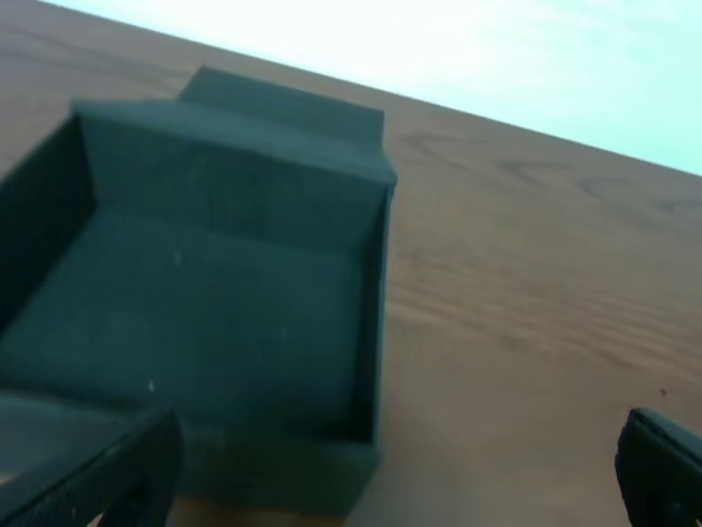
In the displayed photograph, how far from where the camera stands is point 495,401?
0.301 meters

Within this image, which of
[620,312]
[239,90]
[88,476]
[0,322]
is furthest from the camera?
[239,90]

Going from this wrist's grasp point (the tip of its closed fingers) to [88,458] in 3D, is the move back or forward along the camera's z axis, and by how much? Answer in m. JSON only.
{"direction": "back", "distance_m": 0.021}

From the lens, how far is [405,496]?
25.1cm

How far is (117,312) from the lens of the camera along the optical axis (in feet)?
0.972

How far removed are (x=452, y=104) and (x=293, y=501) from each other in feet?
1.662

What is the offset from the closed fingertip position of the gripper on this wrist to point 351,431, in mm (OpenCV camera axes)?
(-7, 58, 167)

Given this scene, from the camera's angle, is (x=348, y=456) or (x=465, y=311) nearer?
(x=348, y=456)

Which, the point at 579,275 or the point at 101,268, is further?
the point at 579,275

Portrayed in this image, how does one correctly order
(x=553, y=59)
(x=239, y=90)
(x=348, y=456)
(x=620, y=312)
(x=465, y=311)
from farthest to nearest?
1. (x=553, y=59)
2. (x=239, y=90)
3. (x=620, y=312)
4. (x=465, y=311)
5. (x=348, y=456)

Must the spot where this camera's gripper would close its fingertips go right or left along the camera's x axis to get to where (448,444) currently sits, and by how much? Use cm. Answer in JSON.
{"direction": "right", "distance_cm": 4.9}

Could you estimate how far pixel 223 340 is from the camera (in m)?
0.296

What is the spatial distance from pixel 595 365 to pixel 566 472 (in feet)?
0.311

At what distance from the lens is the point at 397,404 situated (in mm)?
287

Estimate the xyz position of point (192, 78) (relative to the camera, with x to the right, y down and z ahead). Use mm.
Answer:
(-159, -188, 497)

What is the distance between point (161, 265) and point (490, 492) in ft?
0.814

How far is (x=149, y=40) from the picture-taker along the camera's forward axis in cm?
53.7

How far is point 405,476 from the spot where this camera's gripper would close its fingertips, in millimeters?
185

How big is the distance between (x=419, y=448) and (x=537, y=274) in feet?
0.652

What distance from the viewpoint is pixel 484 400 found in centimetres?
30.0

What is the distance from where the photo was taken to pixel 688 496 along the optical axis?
68mm

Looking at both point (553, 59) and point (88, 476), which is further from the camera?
point (553, 59)

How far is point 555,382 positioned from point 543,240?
0.511 ft

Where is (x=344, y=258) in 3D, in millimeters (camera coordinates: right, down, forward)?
(-4, -4, 360)

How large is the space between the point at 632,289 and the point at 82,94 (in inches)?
20.58

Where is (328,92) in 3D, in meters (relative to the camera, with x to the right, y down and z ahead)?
(-0.024, -0.192, 0.540)

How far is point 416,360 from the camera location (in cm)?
31.1
